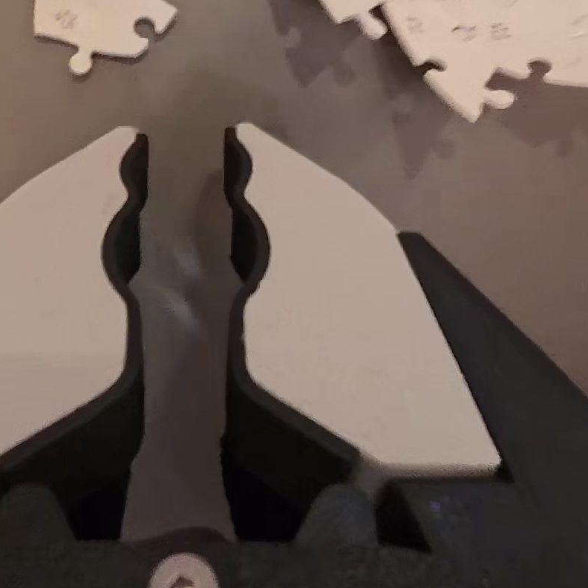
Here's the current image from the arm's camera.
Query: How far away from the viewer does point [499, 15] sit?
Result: It's 15 centimetres away.
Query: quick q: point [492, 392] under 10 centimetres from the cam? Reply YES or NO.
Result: YES
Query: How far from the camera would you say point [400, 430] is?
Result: I'd estimate 7 centimetres.
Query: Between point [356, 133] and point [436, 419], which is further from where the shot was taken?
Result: Point [356, 133] is further away.
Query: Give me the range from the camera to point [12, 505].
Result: 6 centimetres.
